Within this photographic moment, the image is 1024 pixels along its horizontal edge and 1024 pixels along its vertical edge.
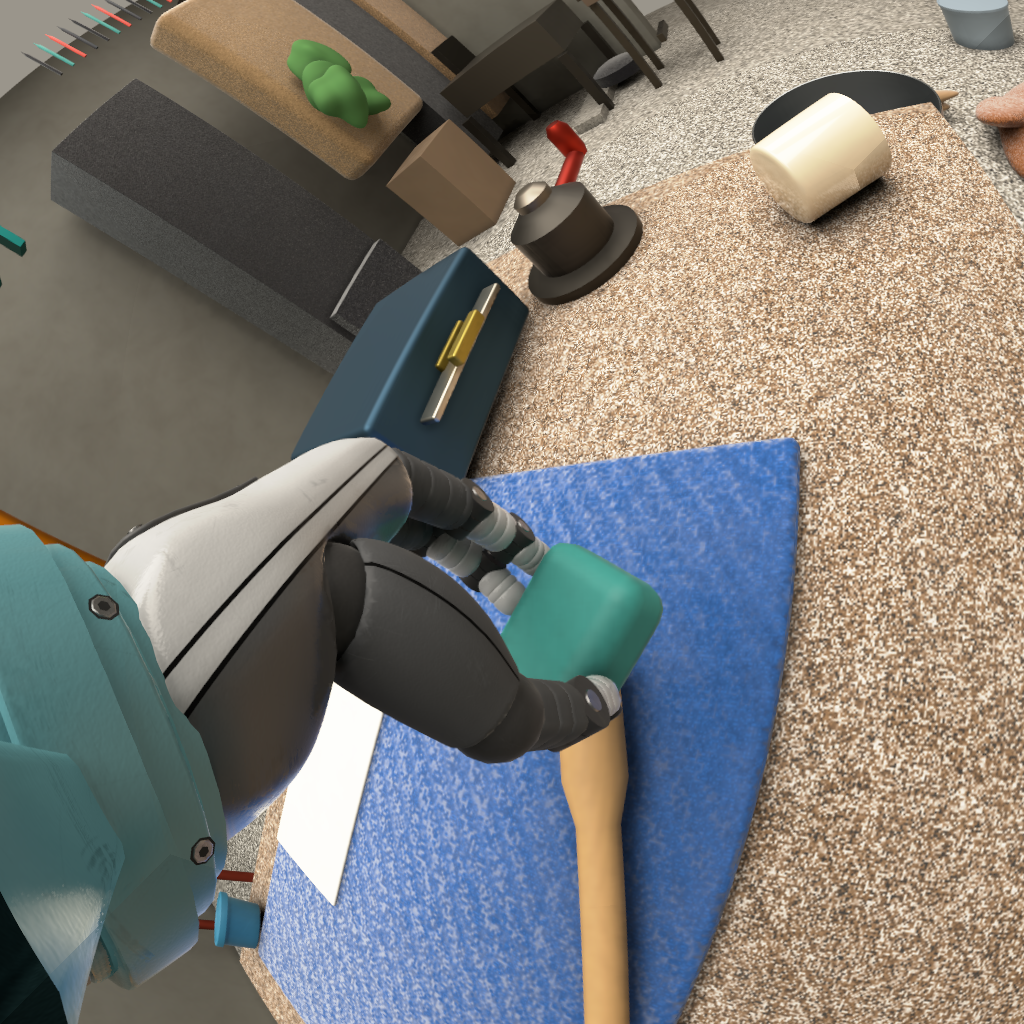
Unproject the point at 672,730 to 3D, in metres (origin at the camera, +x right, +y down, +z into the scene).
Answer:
(0.084, 0.114, 0.239)

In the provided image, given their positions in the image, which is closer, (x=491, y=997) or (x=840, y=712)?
(x=840, y=712)

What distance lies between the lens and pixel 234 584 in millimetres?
61

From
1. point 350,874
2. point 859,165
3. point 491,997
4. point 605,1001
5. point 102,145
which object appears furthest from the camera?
point 102,145

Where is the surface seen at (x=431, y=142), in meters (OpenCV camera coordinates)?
(-0.330, -1.515, 1.676)

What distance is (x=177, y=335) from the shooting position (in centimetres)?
185.1

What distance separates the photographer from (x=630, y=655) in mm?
164

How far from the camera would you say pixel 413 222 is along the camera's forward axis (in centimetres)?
282.3

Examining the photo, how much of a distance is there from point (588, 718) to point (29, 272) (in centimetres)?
263.9

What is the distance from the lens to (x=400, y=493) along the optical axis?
0.118 m

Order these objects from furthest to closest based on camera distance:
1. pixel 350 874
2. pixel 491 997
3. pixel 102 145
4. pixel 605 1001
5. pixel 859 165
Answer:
1. pixel 102 145
2. pixel 350 874
3. pixel 859 165
4. pixel 491 997
5. pixel 605 1001

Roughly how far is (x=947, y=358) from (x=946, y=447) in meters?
0.061

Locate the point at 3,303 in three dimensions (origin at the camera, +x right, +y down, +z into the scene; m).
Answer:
(-2.141, -0.878, 1.222)

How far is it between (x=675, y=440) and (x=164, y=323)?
237.0cm

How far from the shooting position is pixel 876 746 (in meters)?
0.176

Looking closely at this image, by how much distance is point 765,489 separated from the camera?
0.849ft

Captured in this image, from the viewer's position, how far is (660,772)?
233mm

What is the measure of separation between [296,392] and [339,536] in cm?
250.6

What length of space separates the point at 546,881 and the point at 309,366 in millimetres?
2533

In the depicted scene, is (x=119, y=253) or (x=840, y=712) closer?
(x=840, y=712)

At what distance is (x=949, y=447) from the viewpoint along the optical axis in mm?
199

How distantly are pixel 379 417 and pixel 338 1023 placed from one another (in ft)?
1.820

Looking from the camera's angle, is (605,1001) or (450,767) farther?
(450,767)
